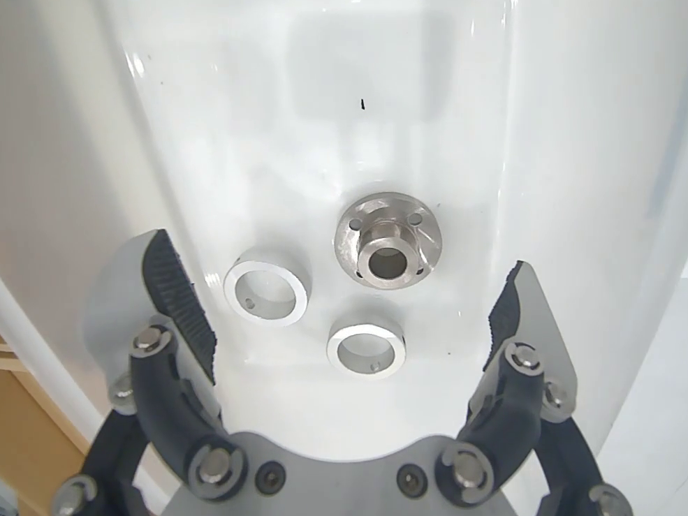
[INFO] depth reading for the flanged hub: 166 millimeters
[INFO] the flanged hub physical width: 55 millimeters
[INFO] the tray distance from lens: 153 millimeters
